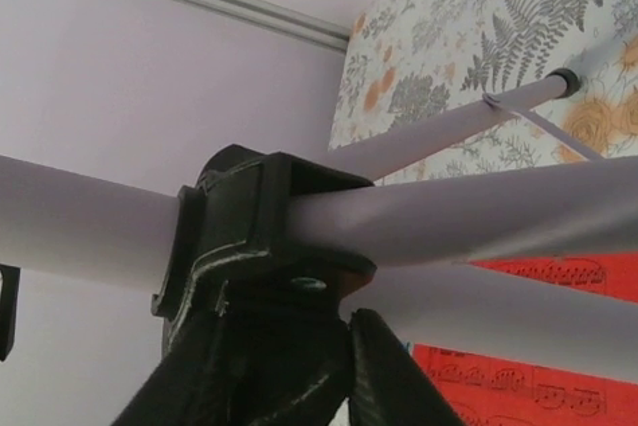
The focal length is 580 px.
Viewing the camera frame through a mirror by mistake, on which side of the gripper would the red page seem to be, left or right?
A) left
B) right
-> A
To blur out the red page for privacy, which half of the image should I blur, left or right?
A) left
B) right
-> B
